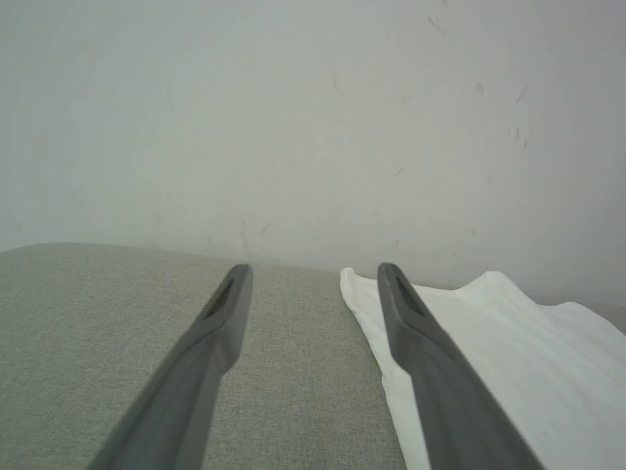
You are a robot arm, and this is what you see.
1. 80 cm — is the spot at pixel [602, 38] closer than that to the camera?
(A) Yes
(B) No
A
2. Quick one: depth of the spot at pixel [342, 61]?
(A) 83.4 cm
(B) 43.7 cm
B
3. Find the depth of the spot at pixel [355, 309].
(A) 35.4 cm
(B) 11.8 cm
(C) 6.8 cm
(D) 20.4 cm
A
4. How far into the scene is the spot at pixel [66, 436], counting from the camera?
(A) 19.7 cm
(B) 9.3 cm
A
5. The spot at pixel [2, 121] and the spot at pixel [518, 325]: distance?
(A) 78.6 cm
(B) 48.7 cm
A
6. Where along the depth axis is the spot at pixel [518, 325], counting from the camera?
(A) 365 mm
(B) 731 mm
A
